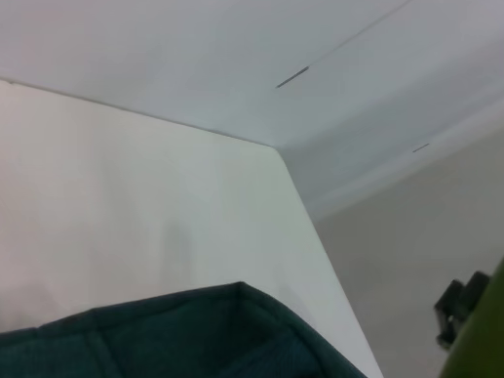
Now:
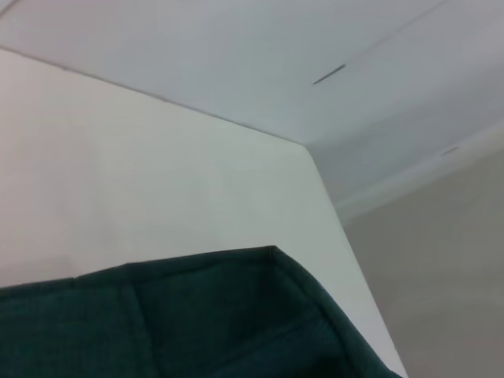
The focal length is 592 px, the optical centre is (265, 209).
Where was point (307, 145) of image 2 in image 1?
[278, 147]
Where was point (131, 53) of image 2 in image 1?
[84, 63]
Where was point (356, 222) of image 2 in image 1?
[332, 220]
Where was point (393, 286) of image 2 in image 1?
[371, 283]
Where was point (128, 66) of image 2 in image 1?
[82, 77]
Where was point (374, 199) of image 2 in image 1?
[349, 197]
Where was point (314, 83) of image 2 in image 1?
[280, 87]
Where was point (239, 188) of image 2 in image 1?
[206, 196]
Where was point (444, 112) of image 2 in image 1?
[414, 110]
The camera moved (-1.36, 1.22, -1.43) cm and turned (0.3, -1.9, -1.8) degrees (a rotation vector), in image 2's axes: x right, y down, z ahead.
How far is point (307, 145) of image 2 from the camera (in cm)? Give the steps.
Match in image 1: (278, 147)
Lens distortion: small
Without the rotation = (278, 147) rotated by (-0.3, 1.9, 1.8) degrees = (300, 151)
Parallax in x = 300 - 307 = -7 px, too small to triangulate
Estimated depth ≈ 92.9 cm
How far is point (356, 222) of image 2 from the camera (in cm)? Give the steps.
Match in image 1: (332, 220)
Lens distortion: small
Without the rotation = (332, 220) rotated by (-0.3, 1.9, 1.8) degrees = (352, 226)
Parallax in x = 352 - 356 = -4 px, too small to triangulate
Estimated depth ≈ 168.8 cm
